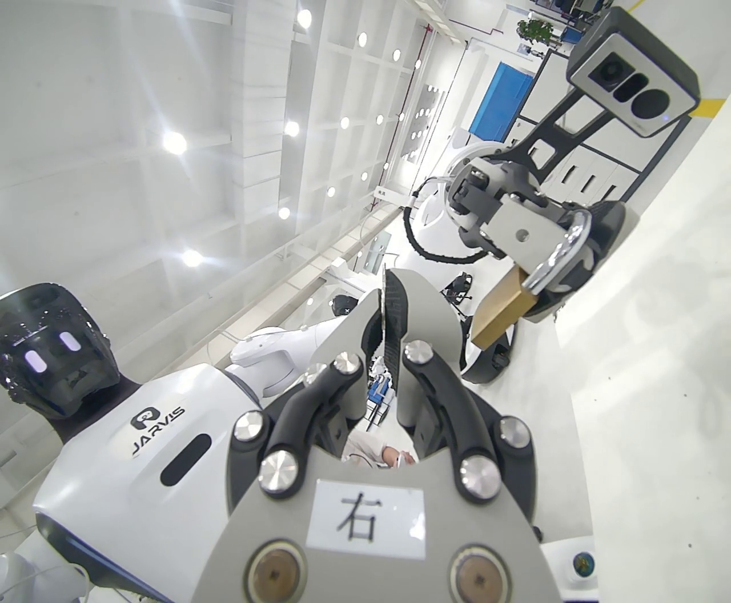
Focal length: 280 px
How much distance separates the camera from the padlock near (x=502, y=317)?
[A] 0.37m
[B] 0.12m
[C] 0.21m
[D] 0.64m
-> B
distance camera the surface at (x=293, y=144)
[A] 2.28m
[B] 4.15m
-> B
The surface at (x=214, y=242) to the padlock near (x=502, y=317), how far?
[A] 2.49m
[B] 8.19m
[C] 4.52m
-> C
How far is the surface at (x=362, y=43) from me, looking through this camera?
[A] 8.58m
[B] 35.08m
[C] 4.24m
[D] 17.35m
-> C
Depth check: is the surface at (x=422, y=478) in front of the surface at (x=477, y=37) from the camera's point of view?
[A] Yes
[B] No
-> A
